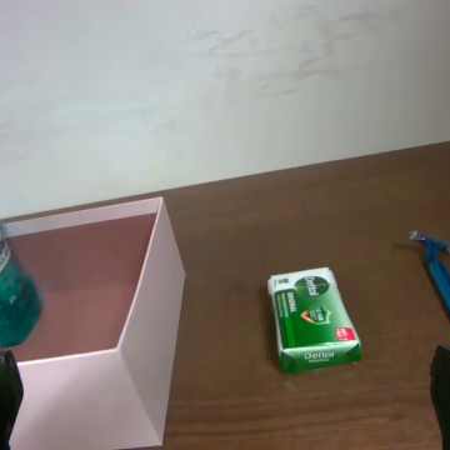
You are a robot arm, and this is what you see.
Using only one horizontal arrow key, which one, right or left, walks a crosshair from the green Dettol soap bar at (316, 335) onto the blue razor at (436, 245)?
Answer: Right.
To make the blue razor at (436, 245)'s bounding box enclose the green Dettol soap bar at (316, 335) as well, do you extend it on the right or left side?
Answer: Left.
